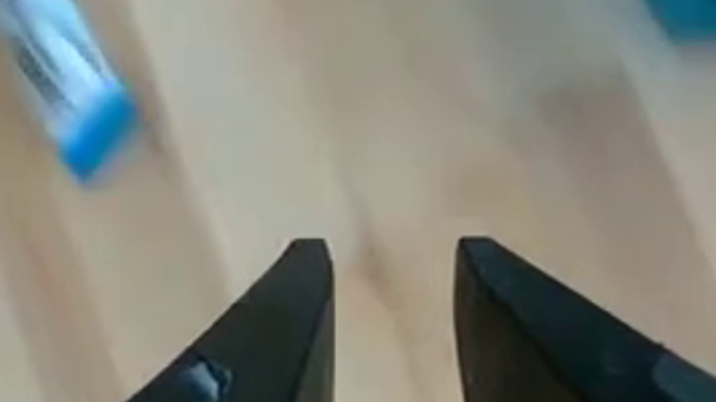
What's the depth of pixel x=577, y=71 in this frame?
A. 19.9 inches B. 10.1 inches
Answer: B.
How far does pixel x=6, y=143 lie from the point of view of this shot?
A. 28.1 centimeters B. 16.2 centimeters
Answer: A.
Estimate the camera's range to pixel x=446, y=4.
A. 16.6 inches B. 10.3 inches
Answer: B.
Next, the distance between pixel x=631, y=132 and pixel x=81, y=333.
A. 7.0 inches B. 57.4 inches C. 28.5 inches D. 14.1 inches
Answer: A.
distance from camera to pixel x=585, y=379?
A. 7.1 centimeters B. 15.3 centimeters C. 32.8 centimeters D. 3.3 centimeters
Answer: A.
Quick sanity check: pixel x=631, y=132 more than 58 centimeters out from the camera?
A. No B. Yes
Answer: A.
